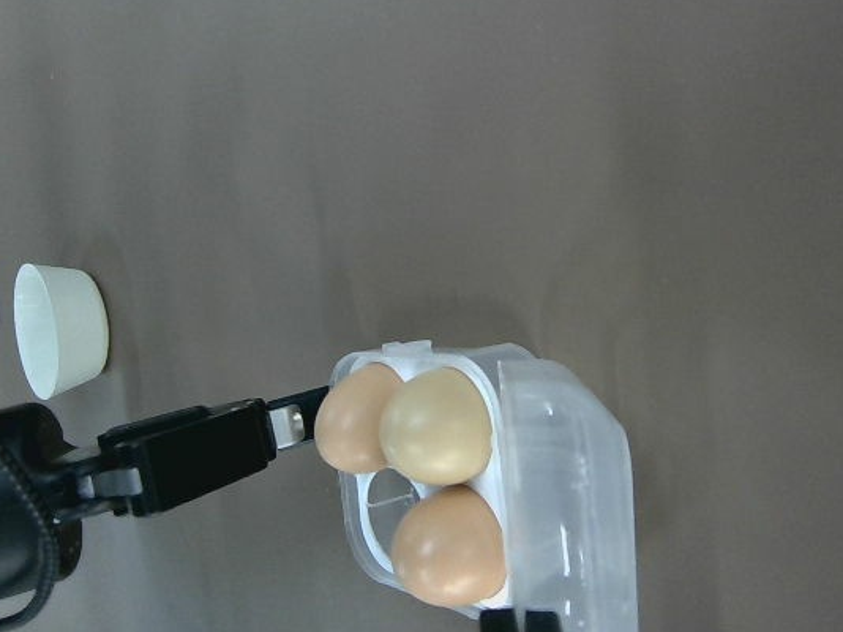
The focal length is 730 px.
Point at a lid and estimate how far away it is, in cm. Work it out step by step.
Position in the image: (565, 452)
Edges: (507, 500), (631, 494)
Span in pixels = sqrt((631 - 507)^2 + (500 - 494)^2) = 124 px
Real span ≈ 3.7 cm
Depth = focal length * real span / span in pixels = 730 * 3.7 / 124 = 21.8 cm
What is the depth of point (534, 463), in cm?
20.8
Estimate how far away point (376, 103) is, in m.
0.351
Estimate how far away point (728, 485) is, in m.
0.241
